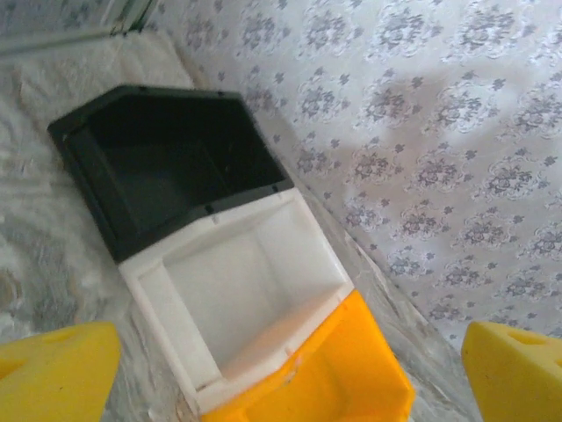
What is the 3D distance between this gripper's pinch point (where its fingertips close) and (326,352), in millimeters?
307

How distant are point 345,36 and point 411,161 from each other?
0.592 ft

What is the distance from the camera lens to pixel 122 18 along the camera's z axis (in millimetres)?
432

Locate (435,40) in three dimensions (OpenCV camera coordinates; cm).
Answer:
(16.8, -19.0, 38.0)

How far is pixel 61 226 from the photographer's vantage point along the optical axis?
261mm

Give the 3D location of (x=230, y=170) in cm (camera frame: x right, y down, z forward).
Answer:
(-6.4, -4.7, 40.2)

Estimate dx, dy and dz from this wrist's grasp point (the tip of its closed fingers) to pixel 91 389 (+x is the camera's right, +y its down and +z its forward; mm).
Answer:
(-48, 8, -11)

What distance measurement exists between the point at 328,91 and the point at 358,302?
0.883ft

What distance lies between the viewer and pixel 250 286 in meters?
0.363

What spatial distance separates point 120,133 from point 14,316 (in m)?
0.166

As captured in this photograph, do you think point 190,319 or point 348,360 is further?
point 348,360

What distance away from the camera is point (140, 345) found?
0.854 feet

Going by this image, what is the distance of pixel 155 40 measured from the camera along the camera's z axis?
446 millimetres

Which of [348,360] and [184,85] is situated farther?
[184,85]

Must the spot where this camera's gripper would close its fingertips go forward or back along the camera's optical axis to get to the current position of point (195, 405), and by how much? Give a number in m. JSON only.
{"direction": "forward", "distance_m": 0.145}

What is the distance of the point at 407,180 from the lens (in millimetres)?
479

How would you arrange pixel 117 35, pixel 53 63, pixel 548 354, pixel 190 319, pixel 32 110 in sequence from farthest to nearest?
pixel 117 35 > pixel 53 63 > pixel 32 110 > pixel 190 319 > pixel 548 354

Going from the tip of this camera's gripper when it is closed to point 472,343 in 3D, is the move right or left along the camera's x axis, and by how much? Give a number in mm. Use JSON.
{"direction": "right", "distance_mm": 47}

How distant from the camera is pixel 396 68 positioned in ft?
1.340

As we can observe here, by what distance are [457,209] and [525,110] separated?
0.488 feet

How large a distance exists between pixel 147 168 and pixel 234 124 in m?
0.103

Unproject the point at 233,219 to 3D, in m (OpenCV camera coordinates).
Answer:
(-0.042, 0.006, 0.281)

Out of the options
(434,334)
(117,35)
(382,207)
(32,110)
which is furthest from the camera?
(434,334)

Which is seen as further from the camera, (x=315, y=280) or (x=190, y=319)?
(x=315, y=280)

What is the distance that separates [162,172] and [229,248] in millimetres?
105

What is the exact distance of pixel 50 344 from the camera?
7.5 cm

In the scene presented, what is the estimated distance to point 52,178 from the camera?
27.3 centimetres
